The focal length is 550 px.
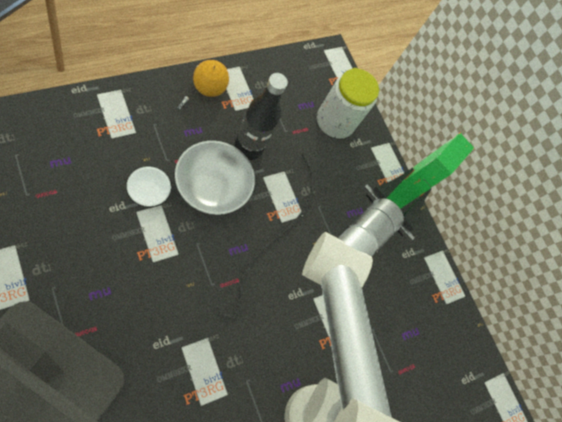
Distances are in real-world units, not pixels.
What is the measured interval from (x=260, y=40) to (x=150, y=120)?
134.3 centimetres

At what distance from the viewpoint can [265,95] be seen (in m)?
0.925

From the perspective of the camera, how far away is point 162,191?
101.7 centimetres

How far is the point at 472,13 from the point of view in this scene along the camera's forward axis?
126.5 centimetres

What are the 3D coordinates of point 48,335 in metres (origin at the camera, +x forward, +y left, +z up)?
(0.875, 0.370, -0.197)

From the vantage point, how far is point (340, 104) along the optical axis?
1.066m

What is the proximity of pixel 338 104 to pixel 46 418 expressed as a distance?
29.04 inches

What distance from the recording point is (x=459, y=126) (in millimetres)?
1405

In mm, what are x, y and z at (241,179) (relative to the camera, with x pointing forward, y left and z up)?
(1059, 76, 61)

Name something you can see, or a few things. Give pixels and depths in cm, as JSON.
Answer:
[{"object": "bowl", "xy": [214, 177], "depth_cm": 105.7}, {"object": "jar", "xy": [348, 102], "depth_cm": 105.6}, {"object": "bottle", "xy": [261, 119], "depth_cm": 96.1}]

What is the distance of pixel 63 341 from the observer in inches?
34.52

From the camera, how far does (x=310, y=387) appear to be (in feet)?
3.054

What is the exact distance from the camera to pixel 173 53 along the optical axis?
2.155 metres

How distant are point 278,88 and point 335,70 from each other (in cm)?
38.0

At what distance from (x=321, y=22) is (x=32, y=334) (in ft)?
6.348
